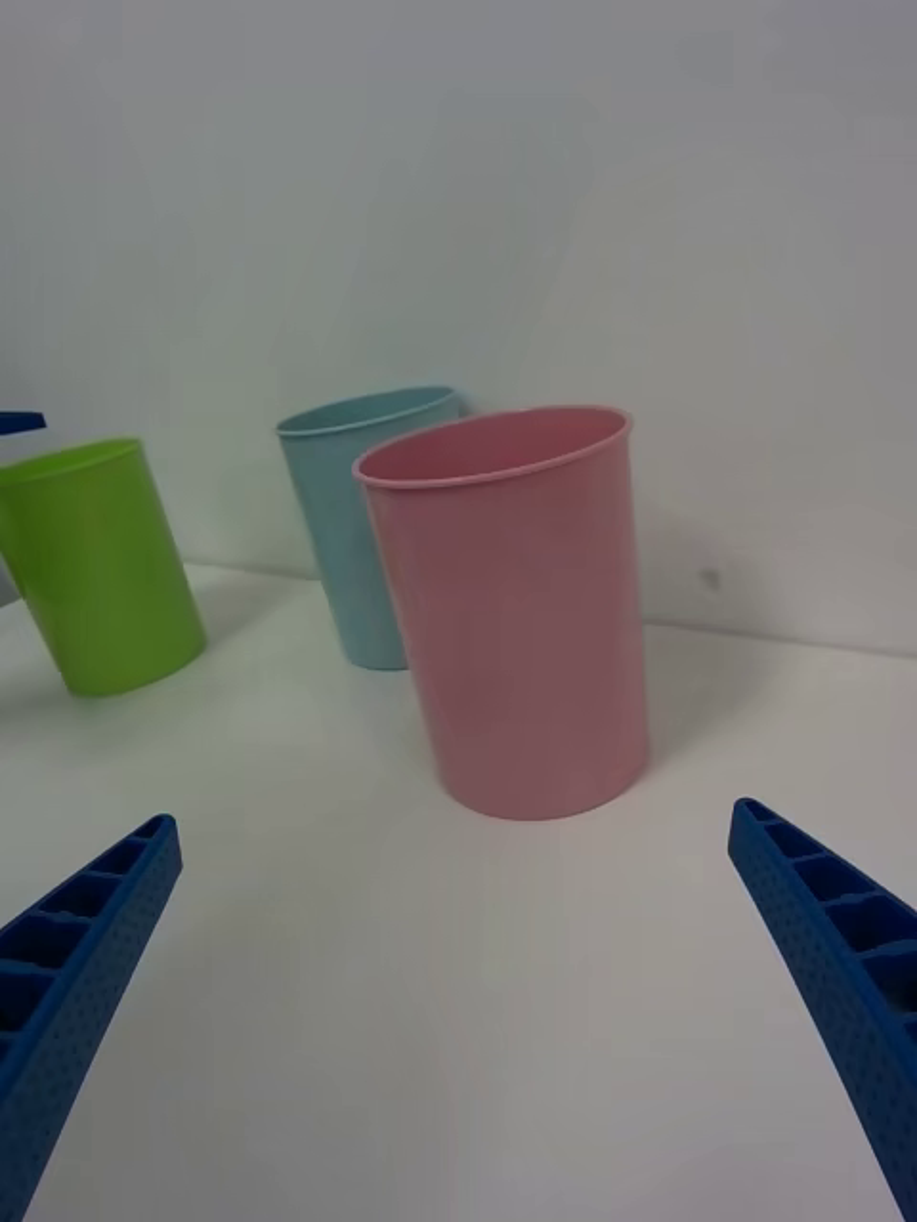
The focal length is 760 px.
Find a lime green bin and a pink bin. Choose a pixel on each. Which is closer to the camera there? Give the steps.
Lime green bin: pixel (94, 564), depth ≈ 67.7 cm
Pink bin: pixel (514, 611), depth ≈ 38.7 cm
Comparison: 38.7 < 67.7
Closer to the camera: pink bin
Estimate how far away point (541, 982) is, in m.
0.361
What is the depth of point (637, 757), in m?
0.466
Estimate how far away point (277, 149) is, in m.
0.620
